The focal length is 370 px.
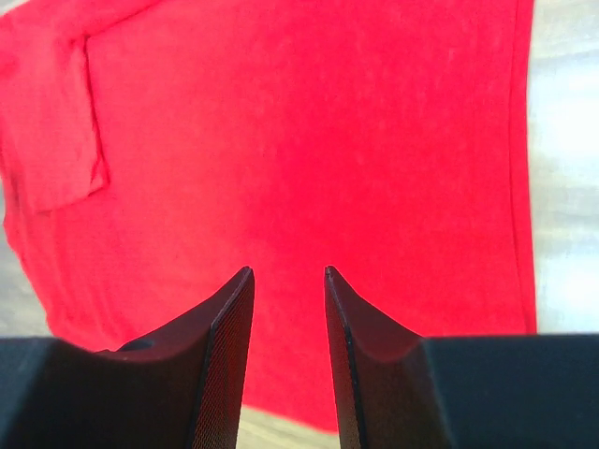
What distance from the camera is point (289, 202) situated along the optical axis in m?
0.280

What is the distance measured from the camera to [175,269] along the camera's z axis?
36.0cm

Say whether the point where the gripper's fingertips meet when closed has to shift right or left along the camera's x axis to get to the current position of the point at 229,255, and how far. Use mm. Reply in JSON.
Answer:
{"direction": "left", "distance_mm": 57}

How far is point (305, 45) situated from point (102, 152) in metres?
0.249

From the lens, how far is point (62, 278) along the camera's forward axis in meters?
0.468

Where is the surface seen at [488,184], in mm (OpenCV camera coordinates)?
(108, -24, 211)

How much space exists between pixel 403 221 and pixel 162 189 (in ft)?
0.742

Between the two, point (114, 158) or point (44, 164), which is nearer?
point (114, 158)

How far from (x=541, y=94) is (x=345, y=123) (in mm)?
111

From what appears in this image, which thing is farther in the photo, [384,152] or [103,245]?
[103,245]

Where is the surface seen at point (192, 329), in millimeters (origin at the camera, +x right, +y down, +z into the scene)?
(-26, 24, 85)

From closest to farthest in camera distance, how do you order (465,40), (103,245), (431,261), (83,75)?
(465,40) → (431,261) → (83,75) → (103,245)

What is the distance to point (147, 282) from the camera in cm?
38.6

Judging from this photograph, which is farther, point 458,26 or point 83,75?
point 83,75

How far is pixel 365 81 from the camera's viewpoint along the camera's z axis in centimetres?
23.3

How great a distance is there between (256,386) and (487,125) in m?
0.283

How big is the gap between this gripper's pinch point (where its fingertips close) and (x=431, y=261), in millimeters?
125

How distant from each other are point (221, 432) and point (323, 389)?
23.0cm

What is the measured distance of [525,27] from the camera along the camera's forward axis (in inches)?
7.39

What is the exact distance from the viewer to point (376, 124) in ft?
0.773

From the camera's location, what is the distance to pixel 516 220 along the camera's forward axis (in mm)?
208

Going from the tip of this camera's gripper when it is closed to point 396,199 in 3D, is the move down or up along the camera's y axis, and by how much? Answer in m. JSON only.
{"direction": "up", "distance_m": 0.037}

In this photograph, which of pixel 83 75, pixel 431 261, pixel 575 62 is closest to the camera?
pixel 575 62

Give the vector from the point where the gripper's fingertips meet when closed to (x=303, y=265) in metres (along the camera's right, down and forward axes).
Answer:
(0.007, 0.010, 0.136)

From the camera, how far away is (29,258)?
0.497 metres

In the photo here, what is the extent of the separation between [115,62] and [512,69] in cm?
32.9

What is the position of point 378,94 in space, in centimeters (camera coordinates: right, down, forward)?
(4.8, -8.4, 23.1)
